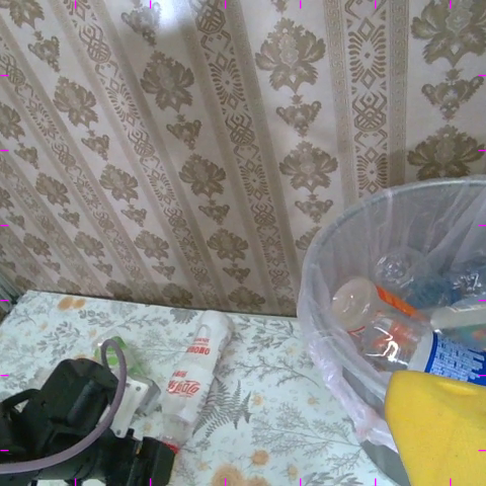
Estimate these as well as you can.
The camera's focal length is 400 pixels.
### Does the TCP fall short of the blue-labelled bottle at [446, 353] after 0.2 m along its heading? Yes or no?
no

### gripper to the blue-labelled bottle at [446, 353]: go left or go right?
right

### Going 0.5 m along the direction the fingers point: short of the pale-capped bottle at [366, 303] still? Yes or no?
no

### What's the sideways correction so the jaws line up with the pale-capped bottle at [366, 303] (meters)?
0.178 m to the right

